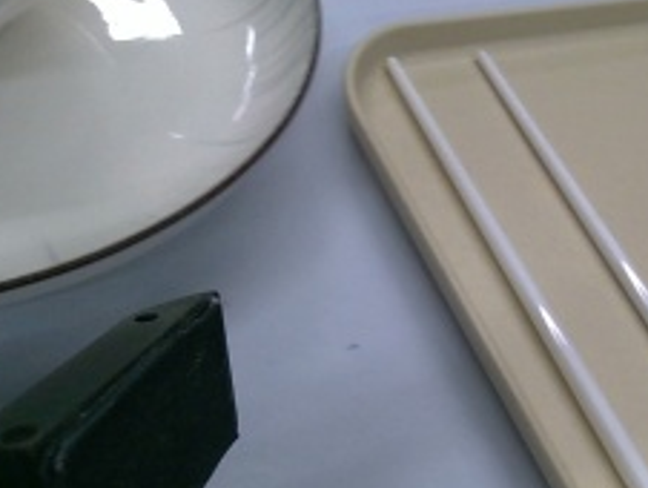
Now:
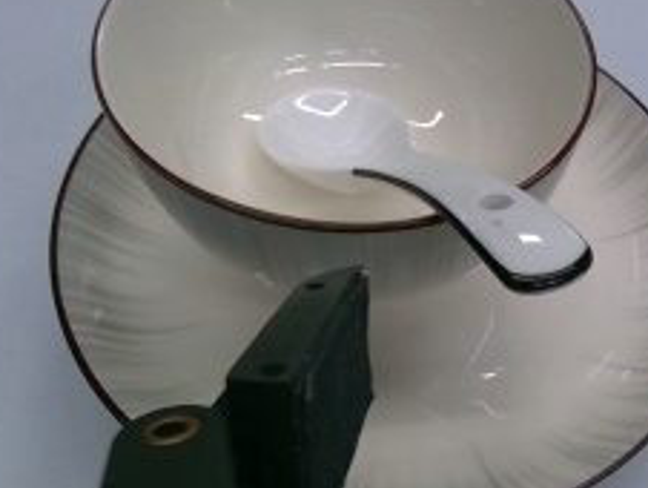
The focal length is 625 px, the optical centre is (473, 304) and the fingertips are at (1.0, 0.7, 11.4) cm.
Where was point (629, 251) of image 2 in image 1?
[239, 38]
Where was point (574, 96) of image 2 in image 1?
out of view
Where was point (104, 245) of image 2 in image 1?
out of view
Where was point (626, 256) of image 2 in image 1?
[237, 43]
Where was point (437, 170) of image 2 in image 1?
out of view
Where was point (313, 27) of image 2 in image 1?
out of view
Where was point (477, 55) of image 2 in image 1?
out of view
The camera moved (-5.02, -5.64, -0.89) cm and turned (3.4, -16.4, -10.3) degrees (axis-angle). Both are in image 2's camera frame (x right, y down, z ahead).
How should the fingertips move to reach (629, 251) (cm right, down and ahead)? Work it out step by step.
Match in image 1: (239, 38)
Lens distortion: small
Corrected for the turn = (239, 38) rotated by (-3.4, 16.4, 10.3) degrees = (473, 74)
Parallax in y = 74 - 251 = -177 px
Pixels from centre = 74 - 304 = -230 px
Depth = (focal length · move down - pixels from centre · move ahead) / parallax = (625 · (-5.64) - (-230) · (-0.89)) / (-177) = (-3525 - 204.7) / (-177) = -3729.7 / (-177) = 21.1 cm
Right of the camera = (x - centre x) · depth / focal length = (629 - 473) · 21.1 / 625 = 5.3 cm
Down from the camera = (y - centre y) · depth / focal length = (251 - 304) · 21.1 / 625 = -1.8 cm
From the fingertips = (right, down, depth) - fingertips = (5.3, -1.8, 21.1) - (1.0, 0.7, 11.4) = (4.3, -2.5, 9.7) cm
Is that point where the fingertips would close? no
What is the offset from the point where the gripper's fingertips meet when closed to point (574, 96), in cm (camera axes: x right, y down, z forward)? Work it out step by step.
Match in image 1: out of view, so can't triangulate
Depth by eye ≈ 15.3 cm
Right of the camera = (x - centre x) · depth / focal length = (574 - 473) · 15.3 / 625 = 2.5 cm
Down from the camera = (y - centre y) · depth / focal length = (96 - 304) · 15.3 / 625 = -5.1 cm
From the fingertips = (right, down, depth) - fingertips = (2.5, -5.1, 15.3) - (1.0, 0.7, 11.4) = (1.5, -5.8, 3.9) cm
Is that point where the fingertips would close? no
